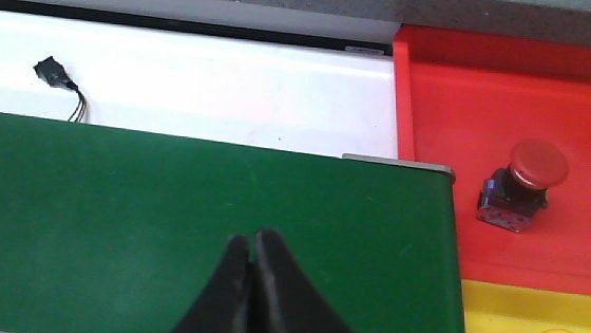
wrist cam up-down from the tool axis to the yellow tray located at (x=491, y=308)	down: 17.2 cm
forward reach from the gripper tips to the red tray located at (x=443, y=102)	35.9 cm
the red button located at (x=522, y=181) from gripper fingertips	30.0 cm
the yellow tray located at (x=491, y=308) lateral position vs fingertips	right: 16.6 cm
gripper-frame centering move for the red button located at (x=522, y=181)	right: 18.5 cm, down: 8.5 cm
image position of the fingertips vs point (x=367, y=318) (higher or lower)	higher
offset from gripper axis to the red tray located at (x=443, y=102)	right: 17.8 cm, down: 7.1 cm
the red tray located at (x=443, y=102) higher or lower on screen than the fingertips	higher
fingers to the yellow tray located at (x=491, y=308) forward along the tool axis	19.8 cm
